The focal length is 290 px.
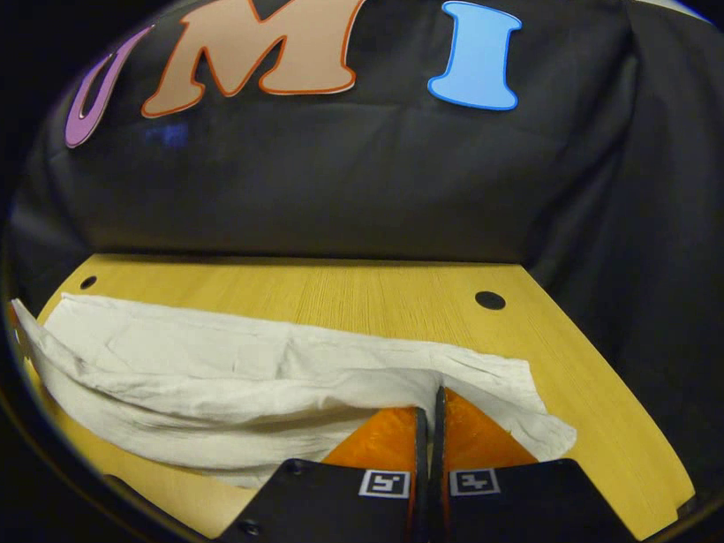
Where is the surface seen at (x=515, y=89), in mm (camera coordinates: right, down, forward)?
(235, -362, 335)

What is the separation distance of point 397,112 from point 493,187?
0.228m

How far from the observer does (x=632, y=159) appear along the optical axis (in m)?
0.338

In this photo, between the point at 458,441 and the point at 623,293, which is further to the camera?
the point at 623,293

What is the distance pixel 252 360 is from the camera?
295 millimetres

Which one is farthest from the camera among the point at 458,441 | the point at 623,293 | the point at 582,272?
the point at 582,272

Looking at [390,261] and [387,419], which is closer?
[387,419]

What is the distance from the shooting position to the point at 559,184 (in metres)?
0.432

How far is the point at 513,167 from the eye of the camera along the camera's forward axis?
42.2cm

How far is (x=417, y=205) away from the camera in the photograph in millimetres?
471

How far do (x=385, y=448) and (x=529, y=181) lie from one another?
53.2 cm

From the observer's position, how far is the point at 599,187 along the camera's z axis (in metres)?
0.419

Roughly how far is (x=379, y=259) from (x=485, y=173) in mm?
264

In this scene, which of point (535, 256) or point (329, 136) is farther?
point (535, 256)

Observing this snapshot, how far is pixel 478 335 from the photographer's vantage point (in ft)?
1.130

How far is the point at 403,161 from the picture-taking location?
1.416ft

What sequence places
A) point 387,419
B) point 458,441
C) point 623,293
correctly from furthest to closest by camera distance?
point 623,293
point 387,419
point 458,441

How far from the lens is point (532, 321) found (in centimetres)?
37.3

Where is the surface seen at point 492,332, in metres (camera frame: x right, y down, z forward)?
(0.176, 0.097, 0.349)

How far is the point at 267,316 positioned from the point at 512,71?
0.587 m

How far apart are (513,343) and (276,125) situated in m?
0.516

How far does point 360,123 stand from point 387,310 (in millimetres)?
332

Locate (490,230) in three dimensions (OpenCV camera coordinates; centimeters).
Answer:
(24.4, -9.3, 49.7)
